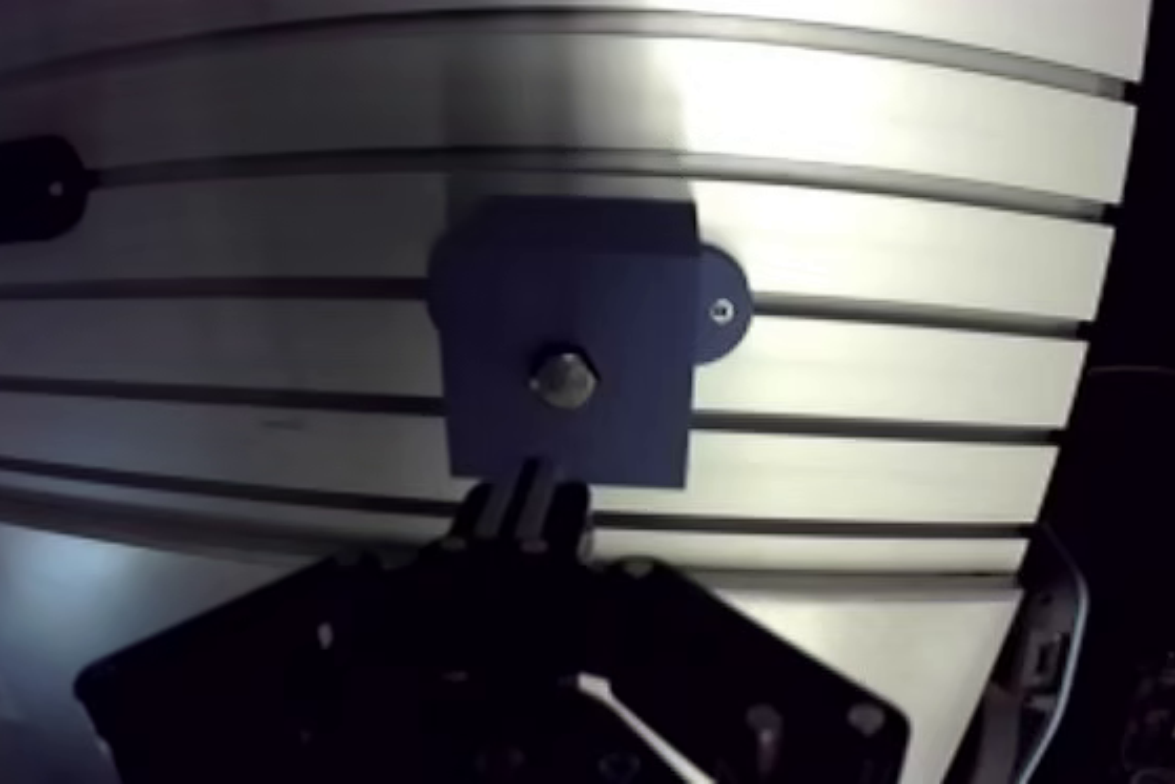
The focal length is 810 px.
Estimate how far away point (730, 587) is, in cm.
34.9
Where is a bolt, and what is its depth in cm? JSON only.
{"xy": [562, 379], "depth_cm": 22.8}
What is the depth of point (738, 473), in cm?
33.0
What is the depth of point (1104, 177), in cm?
27.0
